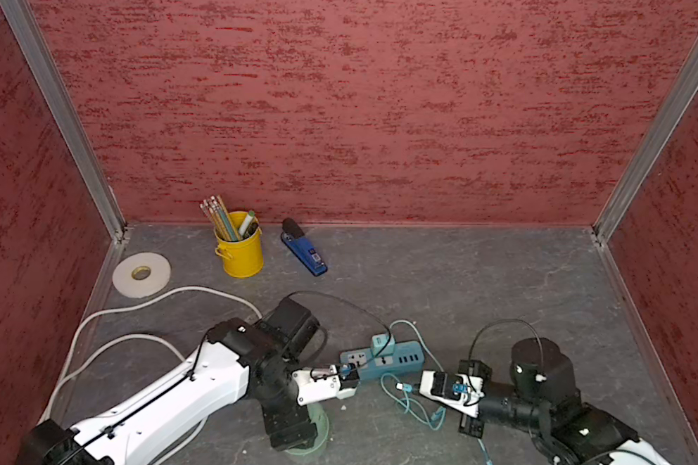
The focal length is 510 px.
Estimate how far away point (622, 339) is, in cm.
104.7
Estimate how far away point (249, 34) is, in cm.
89.7
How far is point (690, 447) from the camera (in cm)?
94.9
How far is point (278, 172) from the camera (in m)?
1.140
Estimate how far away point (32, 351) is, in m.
0.939
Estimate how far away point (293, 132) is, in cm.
105.9
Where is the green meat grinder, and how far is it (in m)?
(319, 416), 0.793 m
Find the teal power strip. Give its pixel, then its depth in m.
(404, 357), 0.971 m
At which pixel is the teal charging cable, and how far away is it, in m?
(433, 418), 0.877 m
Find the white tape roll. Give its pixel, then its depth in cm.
(136, 274), 113.2 cm
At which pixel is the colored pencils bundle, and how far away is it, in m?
(213, 206), 1.023 m
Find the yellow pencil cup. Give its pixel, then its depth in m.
(242, 257), 1.077 m
